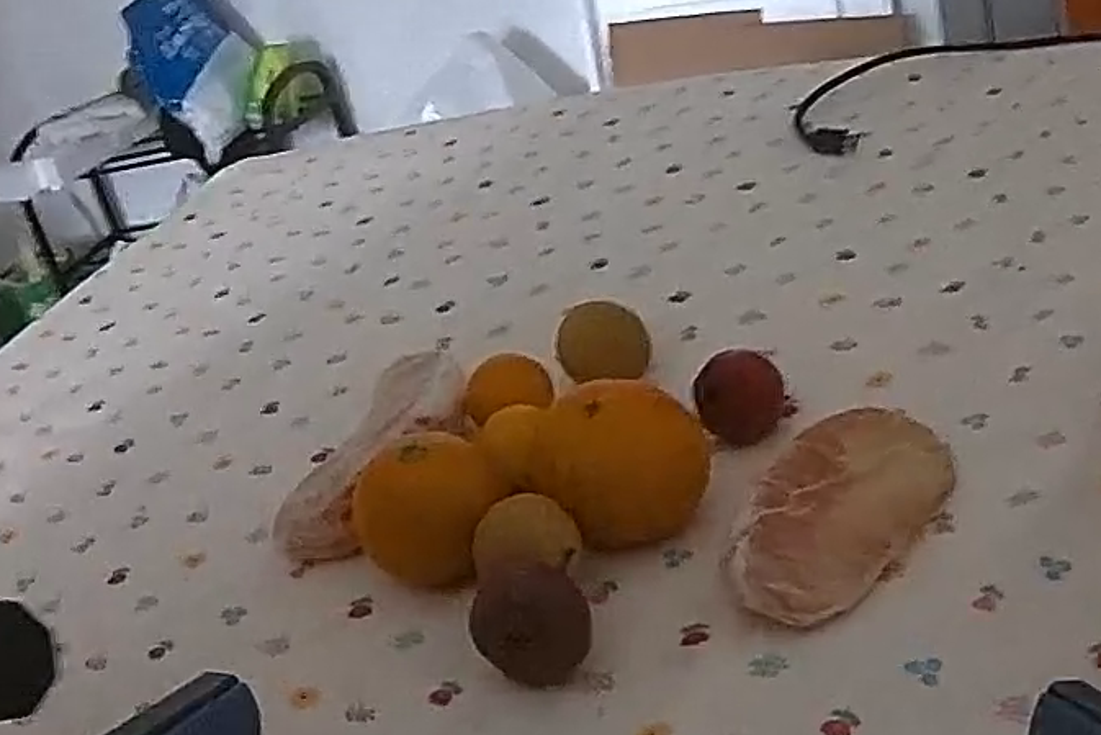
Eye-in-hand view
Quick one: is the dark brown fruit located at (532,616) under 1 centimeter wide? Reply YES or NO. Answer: NO
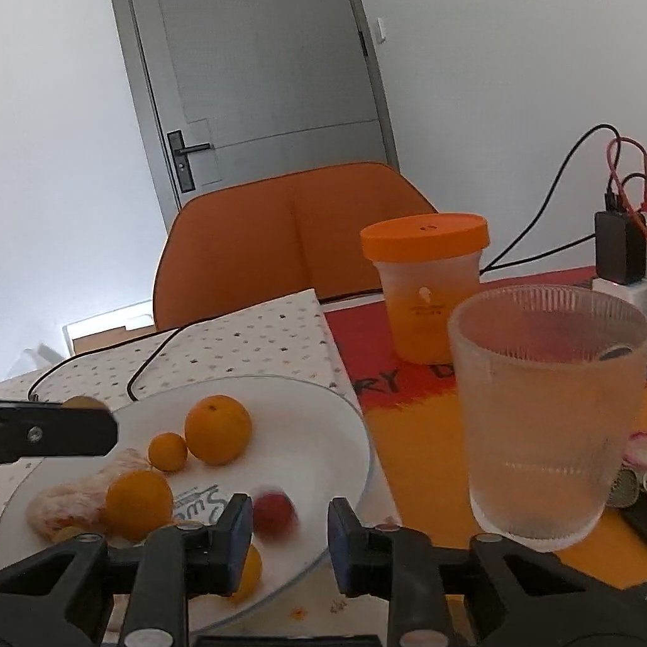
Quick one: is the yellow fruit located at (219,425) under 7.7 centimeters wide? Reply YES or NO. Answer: YES
